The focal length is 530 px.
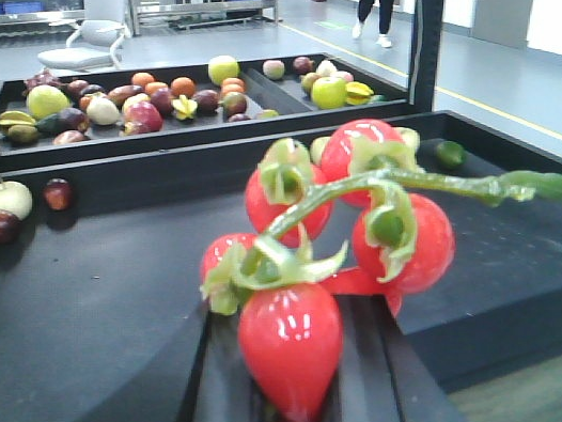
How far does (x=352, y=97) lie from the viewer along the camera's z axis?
5.490ft

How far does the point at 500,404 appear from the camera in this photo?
0.91 metres

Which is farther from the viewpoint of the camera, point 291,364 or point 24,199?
point 24,199

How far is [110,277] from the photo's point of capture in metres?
0.88

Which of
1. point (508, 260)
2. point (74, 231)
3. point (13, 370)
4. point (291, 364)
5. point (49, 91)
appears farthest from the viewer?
point (49, 91)

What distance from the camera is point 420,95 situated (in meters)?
1.40

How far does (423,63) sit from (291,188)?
4.374 feet

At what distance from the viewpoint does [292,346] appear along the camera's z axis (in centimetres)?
8.7

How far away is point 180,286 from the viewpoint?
85.0cm

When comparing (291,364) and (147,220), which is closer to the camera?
(291,364)

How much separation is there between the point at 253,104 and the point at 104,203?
0.76 m

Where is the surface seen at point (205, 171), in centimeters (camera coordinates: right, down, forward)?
(-17.5, -9.3, 123.0)

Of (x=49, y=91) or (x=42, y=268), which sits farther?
(x=49, y=91)

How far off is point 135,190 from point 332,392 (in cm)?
113.8

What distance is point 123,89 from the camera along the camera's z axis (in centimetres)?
169.8

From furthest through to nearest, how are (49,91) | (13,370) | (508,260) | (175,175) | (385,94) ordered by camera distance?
1. (385,94)
2. (49,91)
3. (175,175)
4. (508,260)
5. (13,370)

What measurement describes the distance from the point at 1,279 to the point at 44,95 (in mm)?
781

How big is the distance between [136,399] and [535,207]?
1094mm

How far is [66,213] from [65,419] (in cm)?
58.2

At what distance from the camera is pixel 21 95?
174.3 centimetres

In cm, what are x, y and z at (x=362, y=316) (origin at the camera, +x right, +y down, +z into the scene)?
(1.6, 2.1, 10.6)

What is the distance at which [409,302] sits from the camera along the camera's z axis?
0.79 metres

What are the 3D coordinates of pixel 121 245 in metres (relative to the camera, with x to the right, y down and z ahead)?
(-0.289, 0.062, 0.969)
